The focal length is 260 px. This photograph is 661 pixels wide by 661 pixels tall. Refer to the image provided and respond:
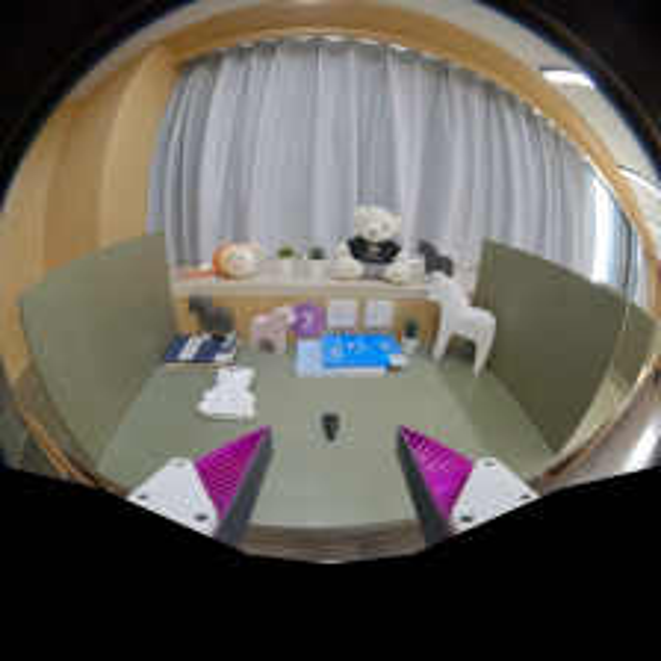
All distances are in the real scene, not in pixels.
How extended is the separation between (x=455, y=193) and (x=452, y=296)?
27.76 inches

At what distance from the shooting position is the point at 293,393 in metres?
0.62

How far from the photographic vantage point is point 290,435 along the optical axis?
49.6 cm

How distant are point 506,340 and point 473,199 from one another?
0.84 m

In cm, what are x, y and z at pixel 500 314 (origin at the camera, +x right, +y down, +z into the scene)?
(50.4, -4.6, 64.9)

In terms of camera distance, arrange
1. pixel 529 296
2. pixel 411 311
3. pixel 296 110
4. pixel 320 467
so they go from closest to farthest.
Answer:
1. pixel 320 467
2. pixel 529 296
3. pixel 411 311
4. pixel 296 110

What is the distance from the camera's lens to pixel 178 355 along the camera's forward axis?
67.7 centimetres

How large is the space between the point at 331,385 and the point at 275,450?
0.792 feet

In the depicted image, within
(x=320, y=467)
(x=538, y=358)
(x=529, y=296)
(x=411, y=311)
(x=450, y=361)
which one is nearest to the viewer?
(x=320, y=467)

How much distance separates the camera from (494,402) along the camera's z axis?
0.57m

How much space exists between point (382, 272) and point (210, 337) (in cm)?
59.8

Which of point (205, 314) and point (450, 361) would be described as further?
point (450, 361)

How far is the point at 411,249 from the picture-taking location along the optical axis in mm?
1098

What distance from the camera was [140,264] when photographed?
21.14 inches

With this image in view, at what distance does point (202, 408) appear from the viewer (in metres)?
0.50

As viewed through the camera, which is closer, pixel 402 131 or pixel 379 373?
pixel 379 373

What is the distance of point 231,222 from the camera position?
3.417 feet

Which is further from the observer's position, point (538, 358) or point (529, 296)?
point (529, 296)

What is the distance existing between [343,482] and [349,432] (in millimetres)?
126

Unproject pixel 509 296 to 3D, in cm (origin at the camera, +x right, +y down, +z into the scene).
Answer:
(50.7, -9.4, 60.4)

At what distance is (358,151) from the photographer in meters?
0.99

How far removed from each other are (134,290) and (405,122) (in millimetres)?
1238

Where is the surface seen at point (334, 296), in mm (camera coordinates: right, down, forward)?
(12, -101, 785)
